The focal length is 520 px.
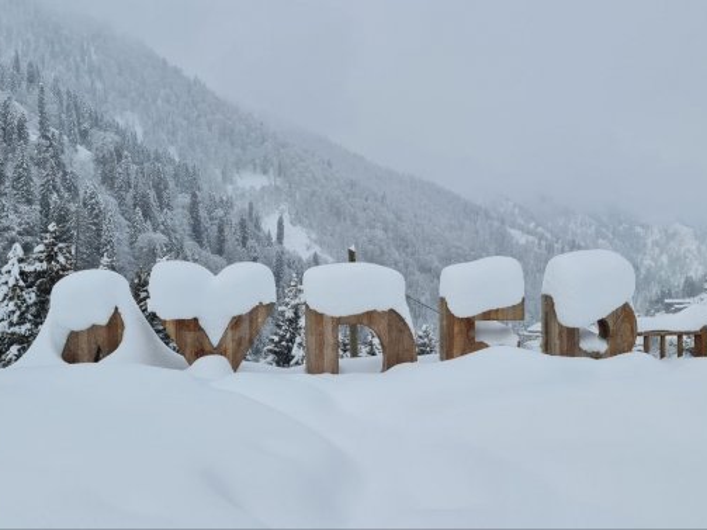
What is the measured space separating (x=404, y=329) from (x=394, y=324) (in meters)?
0.13

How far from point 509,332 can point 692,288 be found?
7417 centimetres

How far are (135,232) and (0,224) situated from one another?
15.4 metres

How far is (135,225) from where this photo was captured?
7102cm

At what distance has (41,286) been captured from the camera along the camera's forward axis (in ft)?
50.3

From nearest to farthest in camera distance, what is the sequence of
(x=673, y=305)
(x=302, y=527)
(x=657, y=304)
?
(x=302, y=527) < (x=673, y=305) < (x=657, y=304)

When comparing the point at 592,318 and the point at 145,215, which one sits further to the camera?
the point at 145,215

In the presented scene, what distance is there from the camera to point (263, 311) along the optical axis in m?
6.10

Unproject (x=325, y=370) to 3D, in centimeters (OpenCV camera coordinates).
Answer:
(-30, 116, 576)

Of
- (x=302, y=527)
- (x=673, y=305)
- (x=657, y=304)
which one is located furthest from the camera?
(x=657, y=304)

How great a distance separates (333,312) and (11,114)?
86.8 meters

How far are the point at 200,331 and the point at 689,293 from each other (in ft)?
244

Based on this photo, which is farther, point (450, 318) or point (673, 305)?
point (673, 305)

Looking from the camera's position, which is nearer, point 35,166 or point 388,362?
point 388,362

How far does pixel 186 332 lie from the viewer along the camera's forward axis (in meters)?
6.00

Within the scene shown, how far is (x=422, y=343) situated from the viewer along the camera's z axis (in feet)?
84.4

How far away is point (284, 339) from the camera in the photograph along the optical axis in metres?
23.7

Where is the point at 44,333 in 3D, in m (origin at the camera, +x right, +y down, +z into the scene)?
(-3.49, 0.78, 6.14)

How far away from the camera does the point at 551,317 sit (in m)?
5.77

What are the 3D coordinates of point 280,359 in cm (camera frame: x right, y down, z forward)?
(-317, 413, 2311)

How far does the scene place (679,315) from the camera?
6605mm

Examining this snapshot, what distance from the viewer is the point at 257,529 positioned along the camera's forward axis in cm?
216

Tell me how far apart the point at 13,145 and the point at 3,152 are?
1915mm
